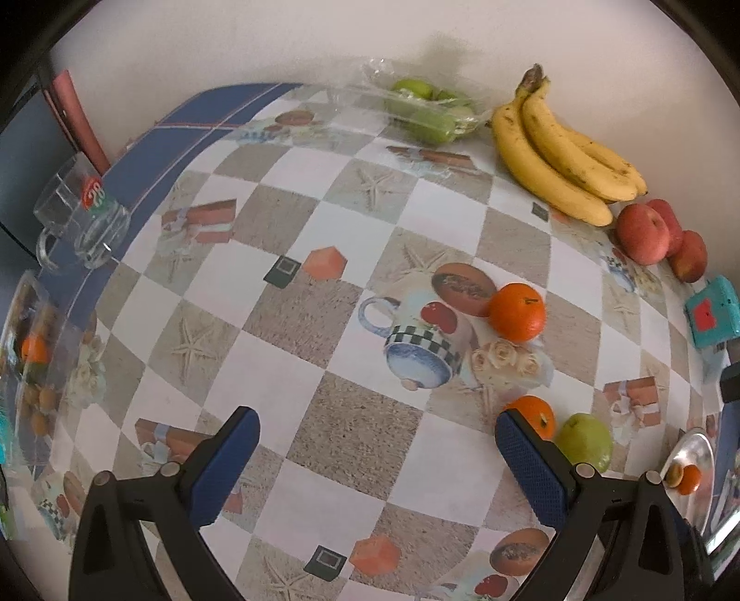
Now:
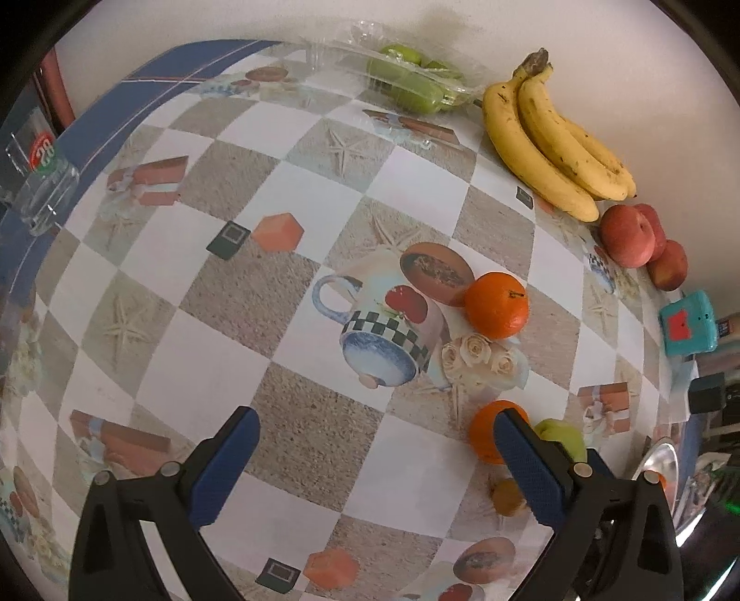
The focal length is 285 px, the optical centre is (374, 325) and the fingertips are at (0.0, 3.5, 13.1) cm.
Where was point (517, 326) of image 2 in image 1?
[536, 329]
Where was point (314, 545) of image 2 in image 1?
[361, 532]
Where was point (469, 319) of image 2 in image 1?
[494, 327]
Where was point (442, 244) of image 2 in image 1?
[466, 263]
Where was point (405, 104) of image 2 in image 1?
[423, 137]
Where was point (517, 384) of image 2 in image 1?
[542, 382]
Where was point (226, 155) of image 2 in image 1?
[270, 197]
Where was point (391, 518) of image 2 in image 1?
[431, 506]
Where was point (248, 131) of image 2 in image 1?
[287, 175]
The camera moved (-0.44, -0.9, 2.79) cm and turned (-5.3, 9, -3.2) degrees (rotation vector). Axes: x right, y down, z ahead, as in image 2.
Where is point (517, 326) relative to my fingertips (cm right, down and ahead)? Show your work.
In image 1: (536, 329)
Lens distortion: too large to triangulate
Depth by eye ≈ 15.1 cm
Right of the camera ≈ 8.3 cm
Down from the camera ≈ 0.1 cm
Offset = (right, down, depth) − fingertips = (8.3, 0.1, 15.1) − (0.0, 3.5, 13.1) = (8.3, -3.4, 2.0) cm
If I closed now, would that point be between the fingertips? no
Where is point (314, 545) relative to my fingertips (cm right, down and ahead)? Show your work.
In image 1: (361, 532)
Lens distortion: too large to triangulate
Depth by eye ≈ 11.9 cm
Right of the camera ≈ -3.3 cm
Down from the camera ≈ 12.0 cm
Offset = (right, down, depth) − fingertips = (-3.3, 12.0, 11.9) − (0.0, 3.5, 13.1) = (-3.3, 8.5, -1.2) cm
If I closed now, would that point be between the fingertips? no
